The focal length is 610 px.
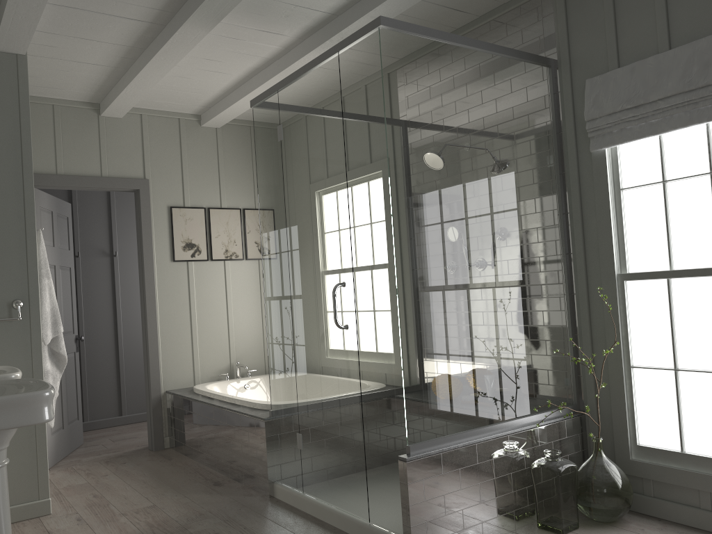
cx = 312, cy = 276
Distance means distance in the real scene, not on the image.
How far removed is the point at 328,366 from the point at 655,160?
1.87m

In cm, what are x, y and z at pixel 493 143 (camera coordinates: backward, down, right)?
(-305, -66, 89)

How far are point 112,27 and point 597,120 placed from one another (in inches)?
106

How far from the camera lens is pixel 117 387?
609cm

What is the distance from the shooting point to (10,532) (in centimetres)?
221

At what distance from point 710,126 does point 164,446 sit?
4239 mm

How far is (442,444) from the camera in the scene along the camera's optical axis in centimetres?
272

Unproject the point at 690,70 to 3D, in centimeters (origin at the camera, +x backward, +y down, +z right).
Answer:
(-270, -91, 166)

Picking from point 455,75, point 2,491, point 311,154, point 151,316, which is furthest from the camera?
point 151,316

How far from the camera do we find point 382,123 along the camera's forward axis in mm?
2694

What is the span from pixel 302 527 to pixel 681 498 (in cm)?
180

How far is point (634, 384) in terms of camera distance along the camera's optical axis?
9.94ft

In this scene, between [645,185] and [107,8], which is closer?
[645,185]

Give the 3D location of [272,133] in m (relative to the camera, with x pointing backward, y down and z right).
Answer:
(-3.50, -0.81, -0.23)

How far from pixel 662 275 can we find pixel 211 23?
8.67 ft

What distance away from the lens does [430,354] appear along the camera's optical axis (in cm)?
273

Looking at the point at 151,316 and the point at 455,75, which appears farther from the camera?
the point at 151,316

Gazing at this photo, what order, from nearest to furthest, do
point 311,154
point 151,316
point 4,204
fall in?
point 311,154
point 4,204
point 151,316

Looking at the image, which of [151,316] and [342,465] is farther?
[151,316]

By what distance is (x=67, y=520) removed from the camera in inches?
135

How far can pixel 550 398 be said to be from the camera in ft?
10.4

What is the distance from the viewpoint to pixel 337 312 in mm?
3029

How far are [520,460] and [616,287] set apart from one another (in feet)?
3.23
